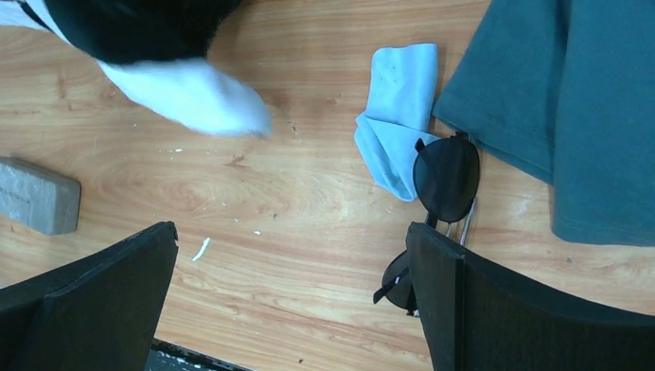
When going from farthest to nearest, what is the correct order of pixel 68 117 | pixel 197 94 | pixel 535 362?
pixel 68 117, pixel 197 94, pixel 535 362

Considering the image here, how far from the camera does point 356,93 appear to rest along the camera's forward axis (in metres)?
0.342

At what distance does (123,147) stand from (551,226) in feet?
1.397

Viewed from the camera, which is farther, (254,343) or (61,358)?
(254,343)

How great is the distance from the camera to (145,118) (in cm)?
43.5

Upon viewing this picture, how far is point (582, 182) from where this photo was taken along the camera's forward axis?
0.253m

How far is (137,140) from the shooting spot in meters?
0.441

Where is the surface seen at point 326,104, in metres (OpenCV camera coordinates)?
(-0.002, -0.070, 0.353)

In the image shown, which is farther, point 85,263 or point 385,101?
point 385,101

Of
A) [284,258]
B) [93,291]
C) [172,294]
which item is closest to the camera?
[93,291]

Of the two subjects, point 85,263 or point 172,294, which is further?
point 172,294

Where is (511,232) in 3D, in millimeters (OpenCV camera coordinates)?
(133, 34, 302)

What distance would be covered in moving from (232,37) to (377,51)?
149mm

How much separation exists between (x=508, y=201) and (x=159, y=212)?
0.341 metres

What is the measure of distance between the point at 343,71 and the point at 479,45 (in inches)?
4.24

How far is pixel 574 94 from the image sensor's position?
0.803 ft

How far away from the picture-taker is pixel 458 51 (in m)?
0.310

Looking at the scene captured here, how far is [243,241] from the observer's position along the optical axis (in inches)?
15.44

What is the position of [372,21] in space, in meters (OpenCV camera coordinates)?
(0.036, -0.135, 0.334)

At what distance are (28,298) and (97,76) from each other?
46.8 cm

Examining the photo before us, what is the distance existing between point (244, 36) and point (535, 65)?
0.249 meters

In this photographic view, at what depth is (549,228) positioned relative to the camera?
29.3 cm

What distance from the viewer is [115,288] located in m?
0.100
